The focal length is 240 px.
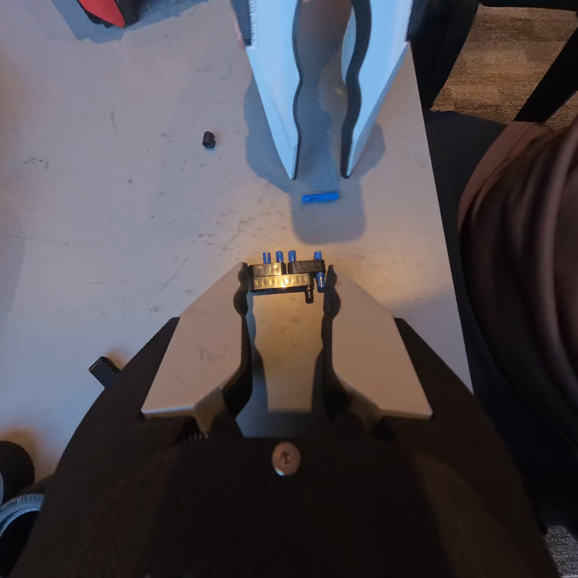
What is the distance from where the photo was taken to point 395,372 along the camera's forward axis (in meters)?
0.07

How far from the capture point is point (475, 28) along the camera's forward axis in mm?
1133

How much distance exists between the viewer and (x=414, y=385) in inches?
2.69

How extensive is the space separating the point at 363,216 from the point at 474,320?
16.9cm

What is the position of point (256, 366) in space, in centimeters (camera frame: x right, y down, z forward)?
(-1.9, 4.5, 14.1)

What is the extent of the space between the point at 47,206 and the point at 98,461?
0.19 meters

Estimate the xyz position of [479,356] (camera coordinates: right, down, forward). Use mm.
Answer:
(180, 63, 229)

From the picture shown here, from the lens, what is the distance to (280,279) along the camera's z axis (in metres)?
0.15

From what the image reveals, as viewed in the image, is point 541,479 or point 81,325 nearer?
point 81,325

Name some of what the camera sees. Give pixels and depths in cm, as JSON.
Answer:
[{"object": "black beam assembly", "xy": [282, 276], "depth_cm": 14.7}]

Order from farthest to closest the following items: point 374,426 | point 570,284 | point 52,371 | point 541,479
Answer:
point 541,479 → point 570,284 → point 52,371 → point 374,426

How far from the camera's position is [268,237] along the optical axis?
16.0 centimetres

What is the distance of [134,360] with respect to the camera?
76 mm

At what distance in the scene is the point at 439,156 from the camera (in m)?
0.28

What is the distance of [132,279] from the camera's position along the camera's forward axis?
0.498ft

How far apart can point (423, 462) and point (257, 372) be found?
102mm

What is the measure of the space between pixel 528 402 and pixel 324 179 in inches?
10.48
